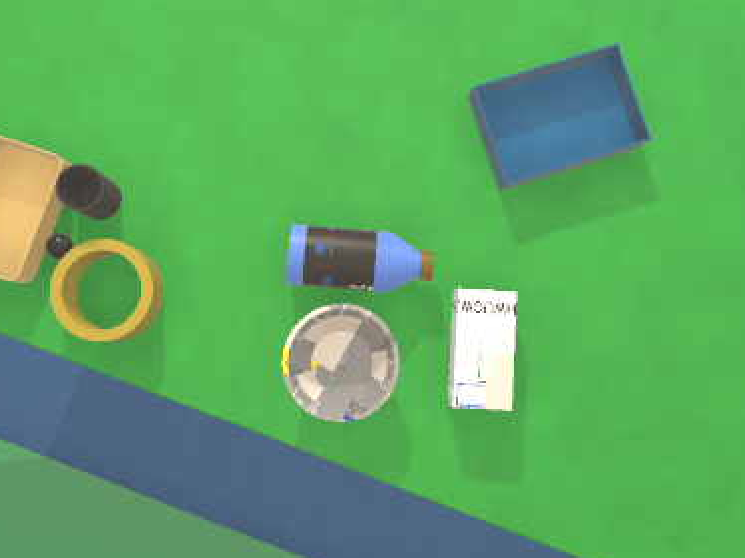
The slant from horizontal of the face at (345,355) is 0 deg.
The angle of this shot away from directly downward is 4 deg.
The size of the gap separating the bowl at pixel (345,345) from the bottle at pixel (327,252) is 0.8in.
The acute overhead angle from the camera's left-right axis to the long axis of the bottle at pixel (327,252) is 5 deg.
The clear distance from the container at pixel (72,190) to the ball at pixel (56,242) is 1.0in.
